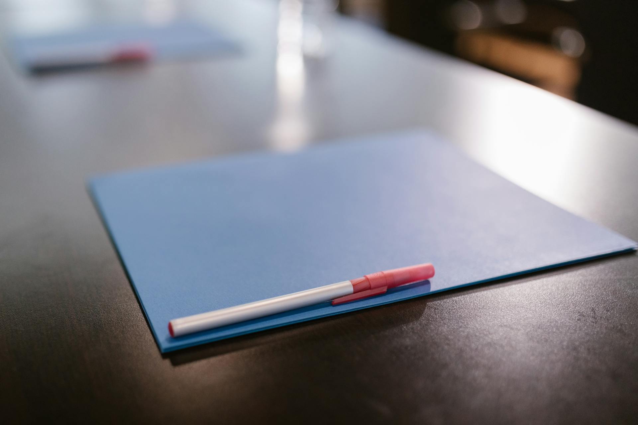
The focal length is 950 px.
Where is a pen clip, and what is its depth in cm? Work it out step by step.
Pixel: (360, 295)
Edge pixels: (332, 302), (387, 288)
Span in pixels = sqrt((387 - 332)^2 + (302 - 288)^2) = 57 px
True span: about 3.2 cm
Depth = focal length * true span / span in pixels = 950 * 3.2 / 57 = 53.3 cm
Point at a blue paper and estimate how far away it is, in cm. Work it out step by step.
Pixel: (128, 34)
Edge pixels: (11, 44), (231, 40)
Span in pixels = sqrt((231 - 11)^2 + (44 - 40)^2) = 220 px
True span: about 25.2 cm
Depth = focal length * true span / span in pixels = 950 * 25.2 / 220 = 108.8 cm
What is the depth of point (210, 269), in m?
0.557
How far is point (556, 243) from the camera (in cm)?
58.9
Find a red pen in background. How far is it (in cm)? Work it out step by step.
Pixel: (89, 55)
Edge pixels: (28, 63), (152, 50)
Span in pixels = sqrt((152 - 28)^2 + (63 - 50)^2) = 125 px
True span: about 13.0 cm
Depth = focal length * true span / span in pixels = 950 * 13.0 / 125 = 98.8 cm
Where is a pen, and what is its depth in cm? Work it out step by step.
Pixel: (302, 299)
Edge pixels: (168, 330), (432, 271)
Span in pixels = sqrt((432 - 168)^2 + (330 - 271)^2) = 271 px
True span: about 14.8 cm
Depth = focal length * true span / span in pixels = 950 * 14.8 / 271 = 51.9 cm
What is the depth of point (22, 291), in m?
0.544
